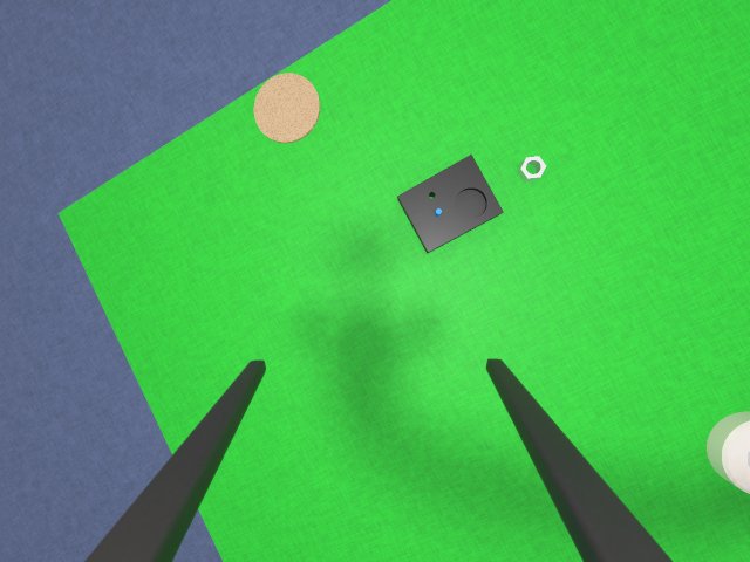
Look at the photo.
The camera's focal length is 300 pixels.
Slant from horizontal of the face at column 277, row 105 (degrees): 0
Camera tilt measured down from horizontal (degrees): 83
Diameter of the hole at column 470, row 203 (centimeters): 3.9
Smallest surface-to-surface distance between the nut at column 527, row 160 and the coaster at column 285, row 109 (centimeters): 27.1
